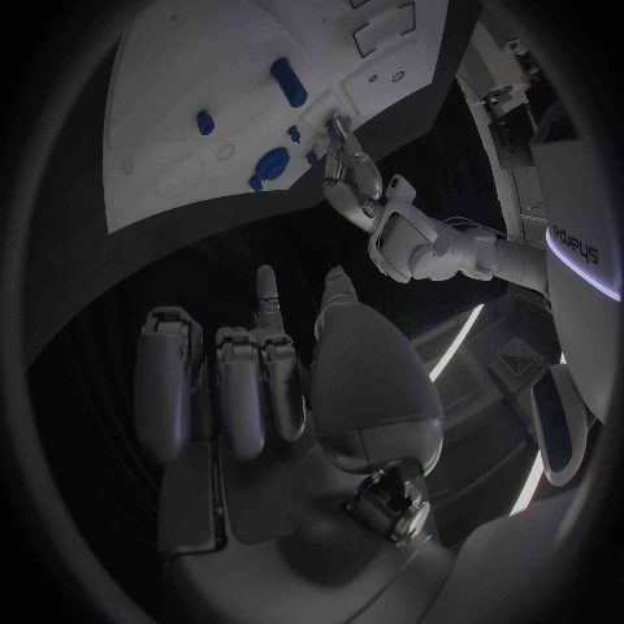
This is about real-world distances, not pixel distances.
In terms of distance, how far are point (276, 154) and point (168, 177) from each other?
16.0 centimetres

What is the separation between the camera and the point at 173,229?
0.231 meters

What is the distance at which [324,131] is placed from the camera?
0.232m

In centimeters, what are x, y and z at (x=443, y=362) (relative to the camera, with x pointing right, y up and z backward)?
(120.6, -36.1, -125.1)

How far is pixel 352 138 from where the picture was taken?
0.200m

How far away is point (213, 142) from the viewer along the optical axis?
14.0 centimetres

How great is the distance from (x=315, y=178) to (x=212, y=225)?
0.307 metres

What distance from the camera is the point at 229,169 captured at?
203mm

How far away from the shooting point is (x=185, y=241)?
11.63 inches

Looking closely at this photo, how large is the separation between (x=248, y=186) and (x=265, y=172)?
0.059 metres

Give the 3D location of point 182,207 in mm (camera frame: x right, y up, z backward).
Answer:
(-188, 125, -202)

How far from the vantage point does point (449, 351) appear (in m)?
1.262

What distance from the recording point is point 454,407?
153.3 centimetres

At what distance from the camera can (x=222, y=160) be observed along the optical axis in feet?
0.583

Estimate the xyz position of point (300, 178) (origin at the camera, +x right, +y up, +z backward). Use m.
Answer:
(-0.019, 0.273, -0.398)
